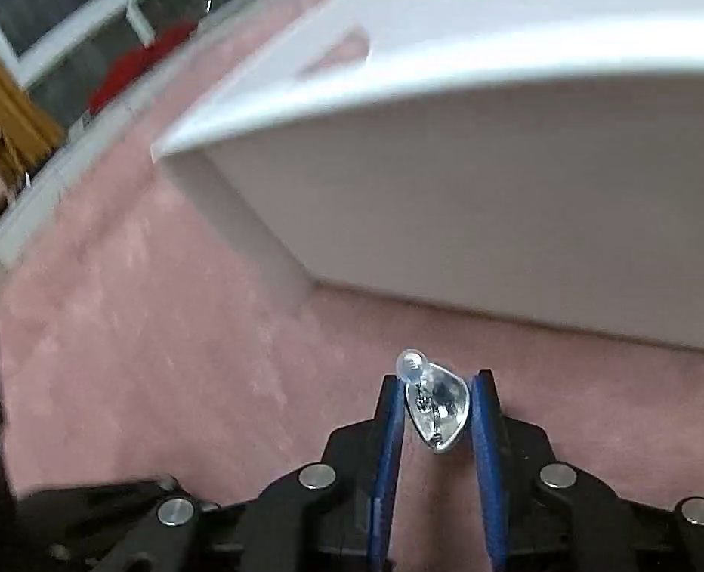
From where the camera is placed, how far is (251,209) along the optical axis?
0.636 feet

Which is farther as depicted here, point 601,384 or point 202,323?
point 202,323

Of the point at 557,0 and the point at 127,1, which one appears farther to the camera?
the point at 127,1

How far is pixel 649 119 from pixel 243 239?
168 millimetres

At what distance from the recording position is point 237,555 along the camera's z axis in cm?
7.1

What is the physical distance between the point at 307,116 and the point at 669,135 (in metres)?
0.07

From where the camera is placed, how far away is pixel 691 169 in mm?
61

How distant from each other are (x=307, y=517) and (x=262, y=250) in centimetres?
14.6

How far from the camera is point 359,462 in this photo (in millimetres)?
90

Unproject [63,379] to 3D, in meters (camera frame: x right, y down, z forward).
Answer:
(-0.207, 0.065, 0.277)

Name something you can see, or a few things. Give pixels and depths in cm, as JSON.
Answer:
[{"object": "white box", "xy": [591, 159], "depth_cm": 7.3}, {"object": "cut-out handle", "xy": [337, 53], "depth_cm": 21.5}]

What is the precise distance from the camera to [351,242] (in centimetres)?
16.1

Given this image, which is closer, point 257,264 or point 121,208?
point 257,264

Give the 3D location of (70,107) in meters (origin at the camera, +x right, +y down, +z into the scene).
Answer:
(-1.401, -0.814, 1.827)

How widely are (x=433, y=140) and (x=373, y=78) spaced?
19 millimetres

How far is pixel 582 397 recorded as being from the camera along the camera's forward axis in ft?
0.39

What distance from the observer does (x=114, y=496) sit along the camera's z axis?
0.16m

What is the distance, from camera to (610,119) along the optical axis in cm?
6.3
